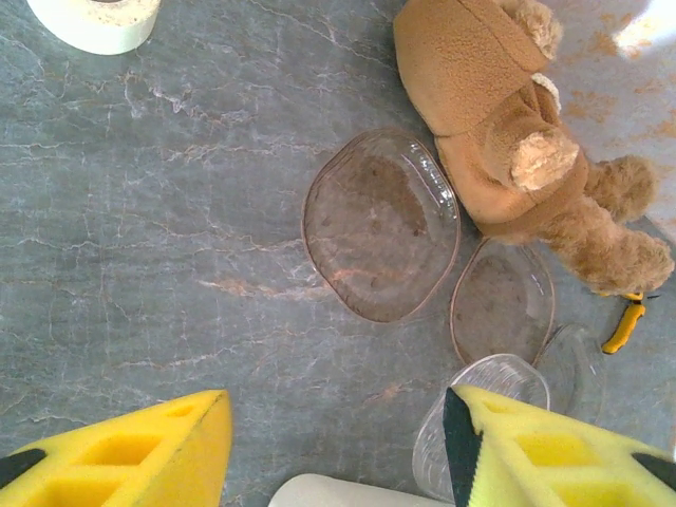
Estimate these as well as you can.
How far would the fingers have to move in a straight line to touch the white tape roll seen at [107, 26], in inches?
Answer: It's 9.0 inches.
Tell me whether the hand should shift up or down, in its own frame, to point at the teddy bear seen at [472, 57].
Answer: Move up.
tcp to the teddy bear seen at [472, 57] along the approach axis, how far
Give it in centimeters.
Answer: Looks like 25.3 centimeters.
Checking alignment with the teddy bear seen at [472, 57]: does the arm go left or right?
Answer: Confirmed: right.
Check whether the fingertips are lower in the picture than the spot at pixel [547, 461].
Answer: No.
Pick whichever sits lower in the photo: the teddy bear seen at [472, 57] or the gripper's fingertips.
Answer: The gripper's fingertips are lower in the photo.
